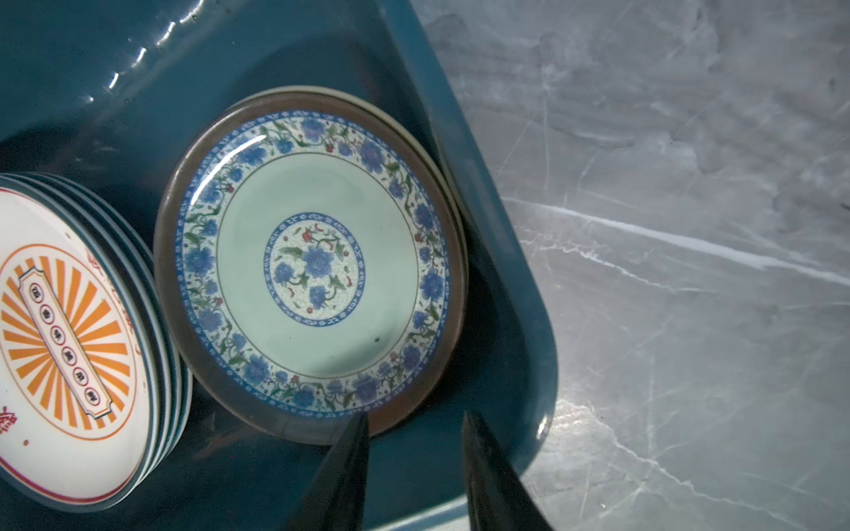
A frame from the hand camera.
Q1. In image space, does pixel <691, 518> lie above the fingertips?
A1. No.

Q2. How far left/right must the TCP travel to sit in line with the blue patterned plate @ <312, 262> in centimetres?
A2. The arm's lateral step to align the jaws with the blue patterned plate @ <312, 262> is 4.9 centimeters to the left.

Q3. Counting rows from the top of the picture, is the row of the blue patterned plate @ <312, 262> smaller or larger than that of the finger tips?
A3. The row number is smaller for the blue patterned plate @ <312, 262>.

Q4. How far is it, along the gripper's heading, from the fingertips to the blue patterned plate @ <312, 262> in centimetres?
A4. The axial distance from the jaws to the blue patterned plate @ <312, 262> is 7.0 centimeters.

